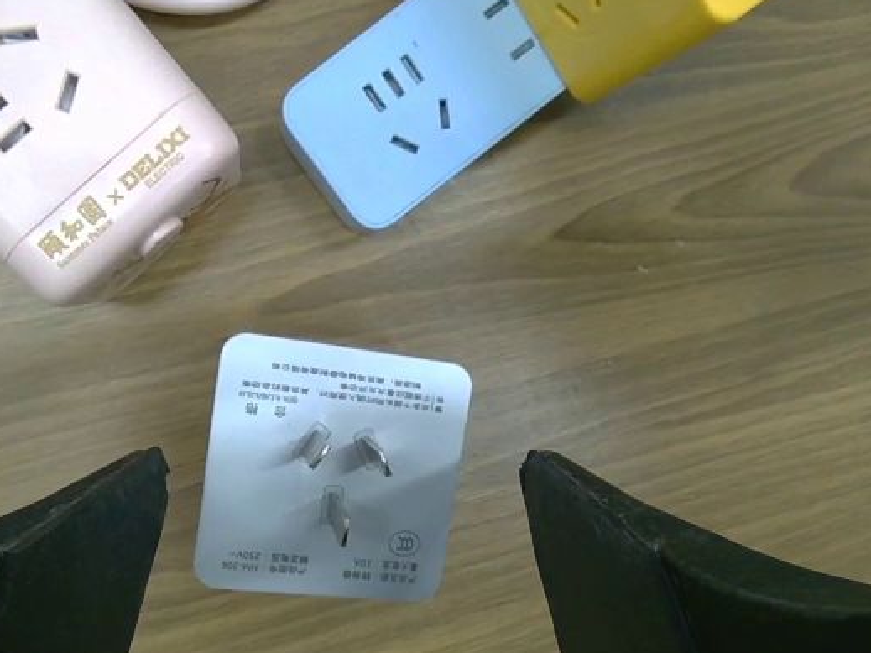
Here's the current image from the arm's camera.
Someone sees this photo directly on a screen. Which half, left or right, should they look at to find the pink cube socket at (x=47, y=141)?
left
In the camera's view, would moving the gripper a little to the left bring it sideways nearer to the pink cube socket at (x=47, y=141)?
yes
